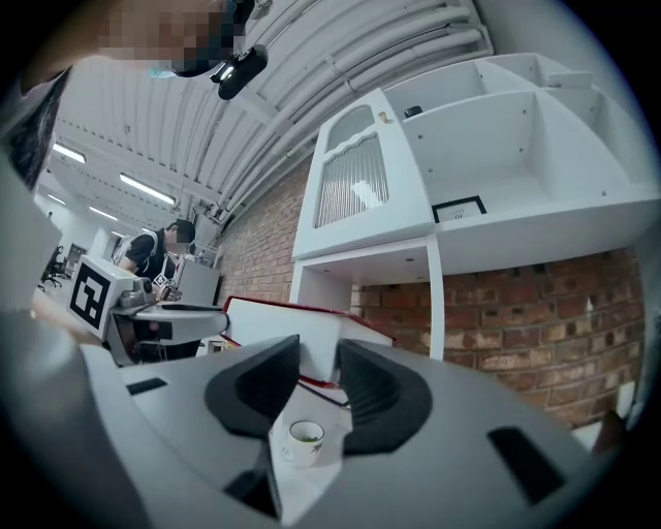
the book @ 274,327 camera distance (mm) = 120
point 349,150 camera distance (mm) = 367
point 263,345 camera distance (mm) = 80
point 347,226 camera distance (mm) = 278
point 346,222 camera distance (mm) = 283
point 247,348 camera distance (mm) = 74
